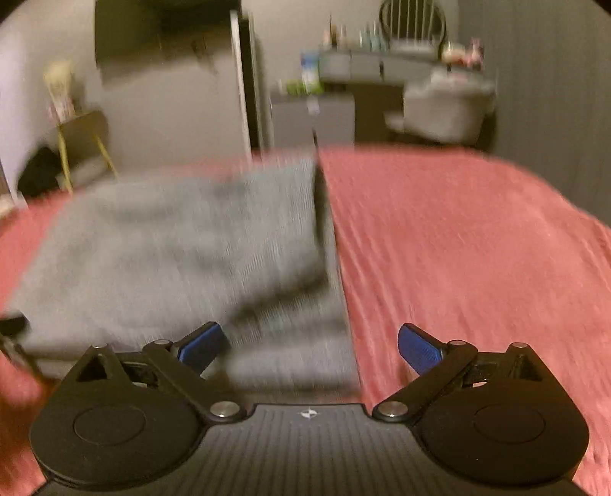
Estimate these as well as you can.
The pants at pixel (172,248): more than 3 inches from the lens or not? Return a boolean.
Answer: True
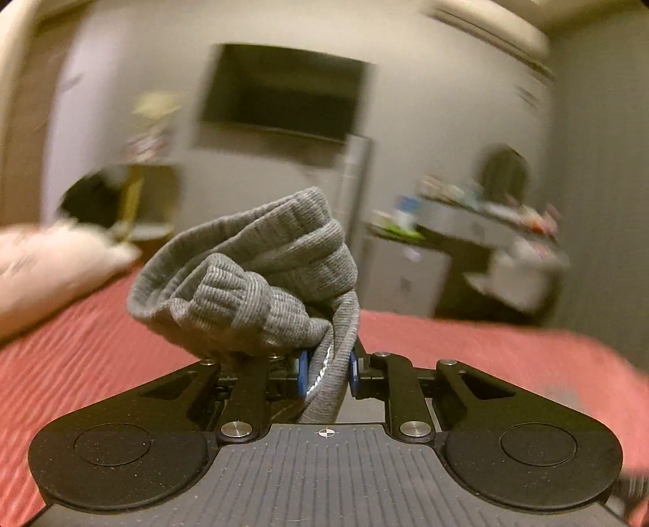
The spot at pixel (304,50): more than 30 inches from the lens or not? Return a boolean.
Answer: True
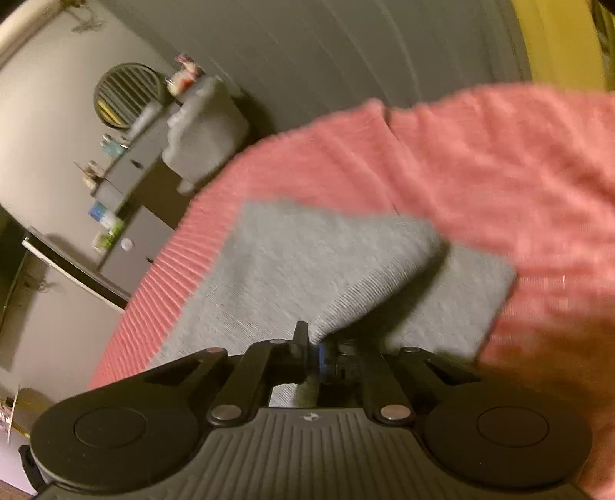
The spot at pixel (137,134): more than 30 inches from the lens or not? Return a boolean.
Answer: True
